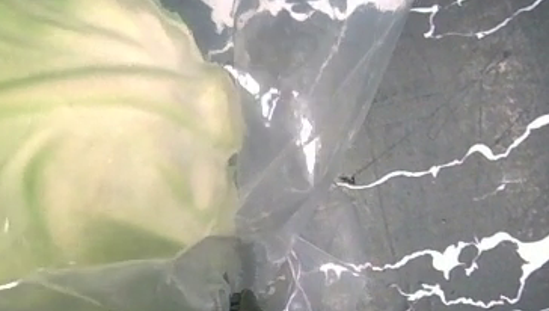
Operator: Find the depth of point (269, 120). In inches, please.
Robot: ~8.0 in.
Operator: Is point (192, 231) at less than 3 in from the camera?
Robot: No.
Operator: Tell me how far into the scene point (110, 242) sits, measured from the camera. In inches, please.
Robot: ~5.0 in.
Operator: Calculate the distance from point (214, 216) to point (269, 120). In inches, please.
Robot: ~2.8 in.
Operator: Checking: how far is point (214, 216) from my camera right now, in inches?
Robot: ~5.4 in.
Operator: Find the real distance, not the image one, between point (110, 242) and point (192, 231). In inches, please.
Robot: ~0.7 in.
